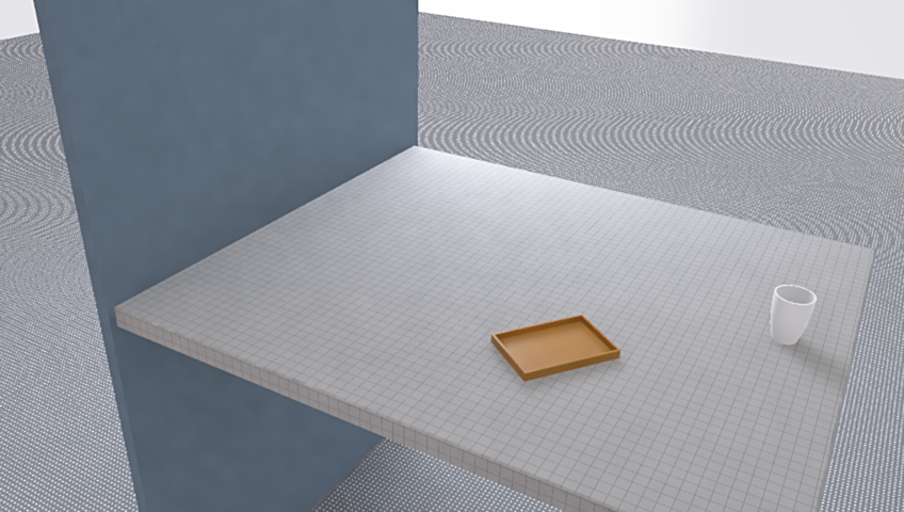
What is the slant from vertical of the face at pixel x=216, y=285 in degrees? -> 90 deg.
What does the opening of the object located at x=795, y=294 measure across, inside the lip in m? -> 0.044m.
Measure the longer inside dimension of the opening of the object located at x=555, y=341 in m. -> 0.120m.
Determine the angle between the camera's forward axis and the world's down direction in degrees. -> 62 deg.
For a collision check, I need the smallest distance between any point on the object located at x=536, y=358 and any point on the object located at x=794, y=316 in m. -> 0.197m.
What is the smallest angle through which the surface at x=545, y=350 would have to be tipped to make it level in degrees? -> 0 deg.
